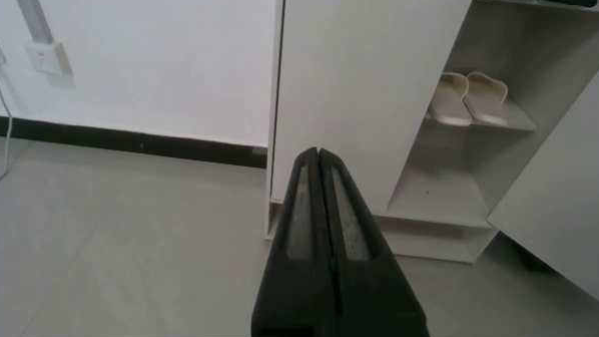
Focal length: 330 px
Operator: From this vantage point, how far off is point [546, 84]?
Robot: 68.4 centimeters
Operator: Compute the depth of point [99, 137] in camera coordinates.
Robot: 102.6 centimeters
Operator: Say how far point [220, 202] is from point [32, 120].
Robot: 65.3 centimeters
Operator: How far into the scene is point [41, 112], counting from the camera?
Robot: 99.0 centimeters
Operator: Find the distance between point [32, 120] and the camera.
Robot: 100.7 centimeters
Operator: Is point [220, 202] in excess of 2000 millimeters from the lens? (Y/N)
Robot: N
